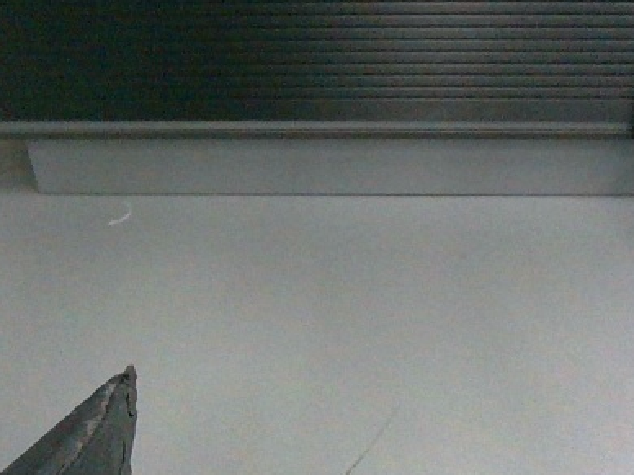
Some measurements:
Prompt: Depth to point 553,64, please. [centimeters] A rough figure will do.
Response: 118 centimeters

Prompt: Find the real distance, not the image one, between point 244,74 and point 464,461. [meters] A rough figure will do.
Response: 0.79 meters

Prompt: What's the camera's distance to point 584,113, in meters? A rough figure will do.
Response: 1.22 meters

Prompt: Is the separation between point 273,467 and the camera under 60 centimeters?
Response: No

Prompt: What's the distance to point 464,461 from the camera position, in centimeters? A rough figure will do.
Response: 80 centimeters

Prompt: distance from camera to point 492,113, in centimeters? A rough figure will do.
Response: 124 centimeters

